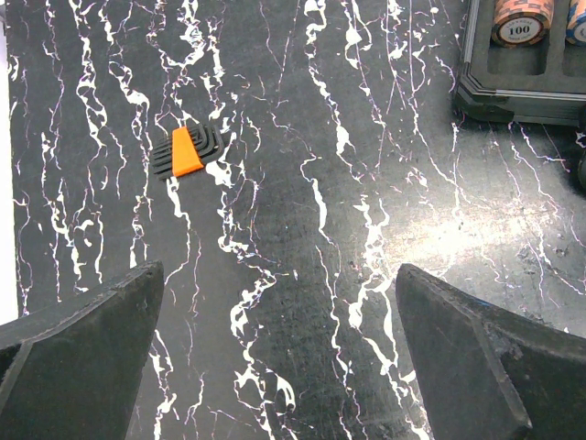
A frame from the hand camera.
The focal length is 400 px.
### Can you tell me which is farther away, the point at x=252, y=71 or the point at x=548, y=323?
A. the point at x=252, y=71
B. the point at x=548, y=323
A. the point at x=252, y=71

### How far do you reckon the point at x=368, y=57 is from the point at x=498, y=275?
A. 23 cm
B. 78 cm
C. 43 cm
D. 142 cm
A. 23 cm

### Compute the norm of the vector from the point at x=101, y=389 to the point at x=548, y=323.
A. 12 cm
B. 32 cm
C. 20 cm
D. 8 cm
B. 32 cm

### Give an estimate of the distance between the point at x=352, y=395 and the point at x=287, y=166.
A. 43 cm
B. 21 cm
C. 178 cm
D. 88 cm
B. 21 cm

